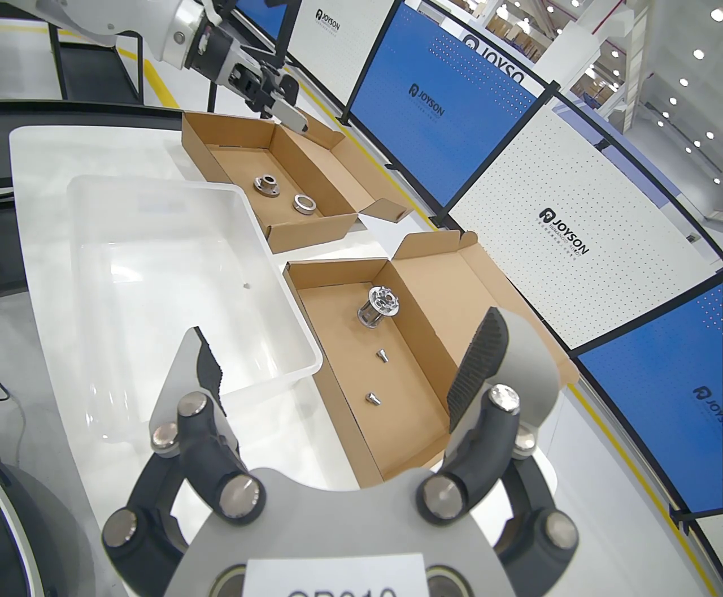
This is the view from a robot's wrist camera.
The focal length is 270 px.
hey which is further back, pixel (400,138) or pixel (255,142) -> Pixel (400,138).
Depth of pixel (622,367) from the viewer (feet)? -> 5.3ft.
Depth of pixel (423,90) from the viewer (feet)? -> 6.8ft.
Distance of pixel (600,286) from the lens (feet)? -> 5.3ft.
